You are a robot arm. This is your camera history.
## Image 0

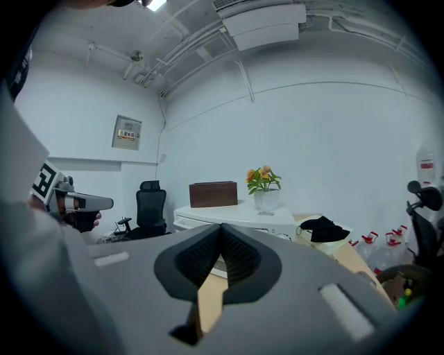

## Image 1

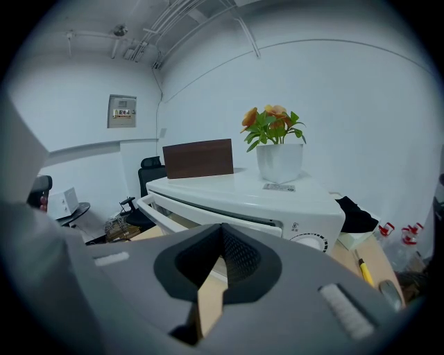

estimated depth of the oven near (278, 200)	120 millimeters.
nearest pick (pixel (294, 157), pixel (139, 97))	Pixel (294, 157).
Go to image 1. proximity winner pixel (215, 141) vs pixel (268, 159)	Pixel (268, 159).
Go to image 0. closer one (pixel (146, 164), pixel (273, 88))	Pixel (273, 88).
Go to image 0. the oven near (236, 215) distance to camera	318 millimeters.
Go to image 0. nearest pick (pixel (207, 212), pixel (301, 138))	Pixel (207, 212).
